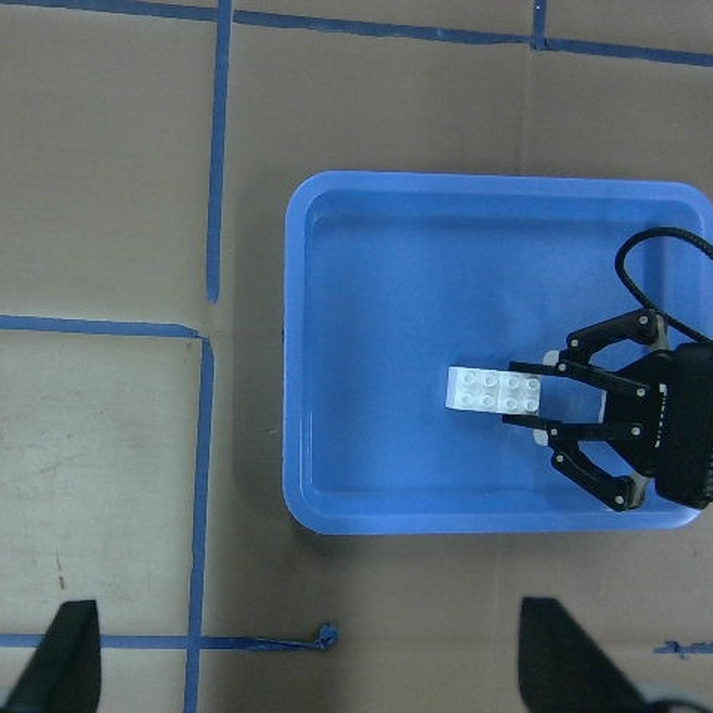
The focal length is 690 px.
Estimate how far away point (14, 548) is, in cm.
51.9
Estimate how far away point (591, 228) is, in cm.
54.7
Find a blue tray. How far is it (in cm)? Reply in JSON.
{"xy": [419, 274], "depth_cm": 53.8}
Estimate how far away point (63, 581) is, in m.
0.522
